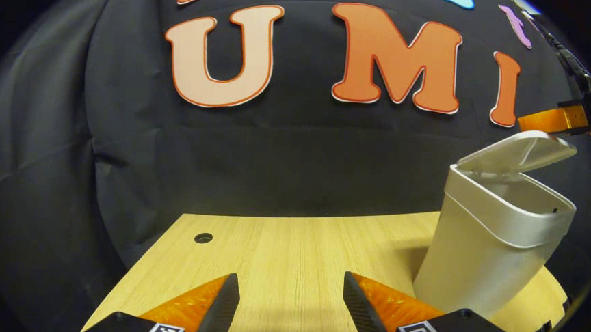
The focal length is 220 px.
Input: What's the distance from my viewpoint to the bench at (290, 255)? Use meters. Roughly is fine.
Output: 0.50 m.
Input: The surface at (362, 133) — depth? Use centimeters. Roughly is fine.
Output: 55 cm.
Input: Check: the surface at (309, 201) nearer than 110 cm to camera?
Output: Yes.
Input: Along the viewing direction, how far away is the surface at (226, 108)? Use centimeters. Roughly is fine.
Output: 50 cm.
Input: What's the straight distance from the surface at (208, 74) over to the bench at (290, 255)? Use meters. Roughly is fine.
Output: 0.54 m.
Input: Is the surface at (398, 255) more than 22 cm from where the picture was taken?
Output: Yes.
